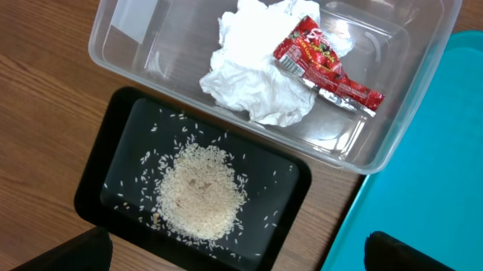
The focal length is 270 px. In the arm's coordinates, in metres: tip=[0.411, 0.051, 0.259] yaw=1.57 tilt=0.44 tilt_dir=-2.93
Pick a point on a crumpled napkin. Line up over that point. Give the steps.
Crumpled napkin: pixel (247, 78)
Going straight down, the gripper lands at: (258, 169)
Error right in the image ≈ -0.014 m
Error up in the image ≈ 0.116 m
Image right, in the arm's axes = (cos(yaw), sin(yaw)) = (cos(1.57), sin(1.57)) = (0.001, 1.000)
Image up, in the arm's axes = (-sin(yaw), cos(yaw)) = (-1.000, 0.001)
Move = error right × image right + error up × image up = -0.014 × (0.001, 1.000) + 0.116 × (-1.000, 0.001) = (-0.116, -0.014) m
New position = tip + move = (0.411, 0.051) + (-0.116, -0.014) = (0.295, 0.037) m
Length of the move = √((-0.116)² + (-0.014)²) = 0.117 m
Lined up before moving (within 0.02 m)? 0.117 ≥ 0.02, so no
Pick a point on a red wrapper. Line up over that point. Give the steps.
Red wrapper: pixel (325, 65)
Going straight down, the gripper lands at: (258, 169)
Error right in the image ≈ 0.078 m
Error up in the image ≈ 0.126 m
Image right, in the arm's axes = (cos(yaw), sin(yaw)) = (cos(1.57), sin(1.57)) = (0.001, 1.000)
Image up, in the arm's axes = (-sin(yaw), cos(yaw)) = (-1.000, 0.001)
Move = error right × image right + error up × image up = 0.078 × (0.001, 1.000) + 0.126 × (-1.000, 0.001) = (-0.126, 0.078) m
New position = tip + move = (0.411, 0.051) + (-0.126, 0.078) = (0.285, 0.129) m
Length of the move = √((-0.126)² + 0.078²) = 0.148 m
Lined up before moving (within 0.02 m)? 0.148 ≥ 0.02, so no
